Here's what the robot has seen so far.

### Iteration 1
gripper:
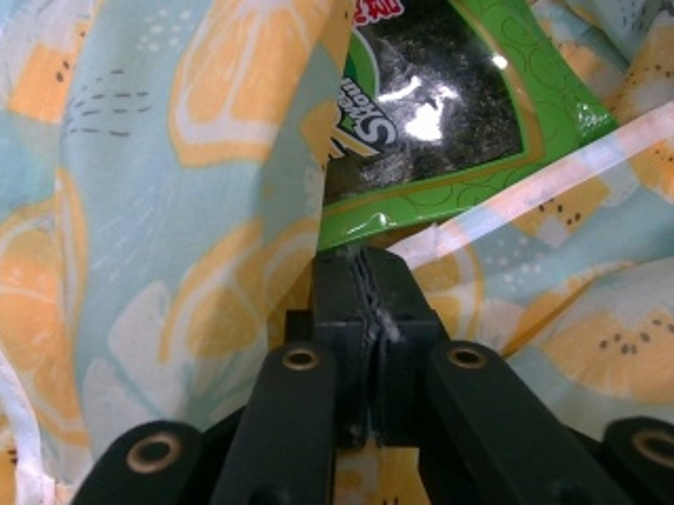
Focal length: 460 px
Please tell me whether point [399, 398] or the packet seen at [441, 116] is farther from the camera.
The packet seen at [441, 116].

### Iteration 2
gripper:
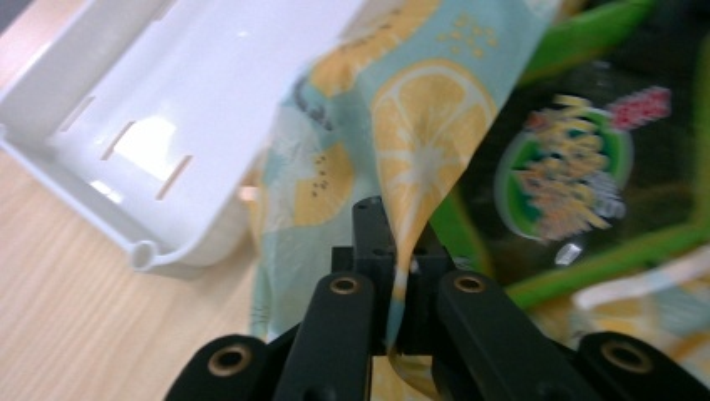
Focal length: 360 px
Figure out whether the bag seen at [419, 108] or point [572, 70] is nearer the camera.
The bag seen at [419, 108].
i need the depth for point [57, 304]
22.0 cm.
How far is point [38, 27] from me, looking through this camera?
33.3 cm.
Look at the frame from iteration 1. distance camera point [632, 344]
9.3 cm.

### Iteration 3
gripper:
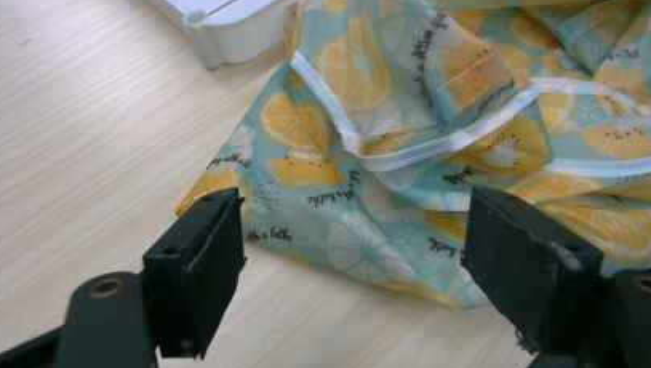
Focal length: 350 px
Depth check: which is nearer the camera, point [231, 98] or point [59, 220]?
Point [59, 220].
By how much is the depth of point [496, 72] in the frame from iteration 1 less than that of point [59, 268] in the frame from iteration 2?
10.7 cm.
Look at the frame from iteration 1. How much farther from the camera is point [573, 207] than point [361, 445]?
3.1 cm.
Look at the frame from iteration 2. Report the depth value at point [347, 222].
12.9 cm.
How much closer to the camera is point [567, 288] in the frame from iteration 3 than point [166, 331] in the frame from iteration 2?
13.4 cm.
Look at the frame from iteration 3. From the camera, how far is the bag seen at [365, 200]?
17.3 cm.
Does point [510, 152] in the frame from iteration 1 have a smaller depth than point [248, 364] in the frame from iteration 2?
No.
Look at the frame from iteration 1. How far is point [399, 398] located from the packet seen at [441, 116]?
7.6 cm.
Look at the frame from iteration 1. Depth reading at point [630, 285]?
10.1 cm.
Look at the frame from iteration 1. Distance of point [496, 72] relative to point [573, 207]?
4.2 cm.
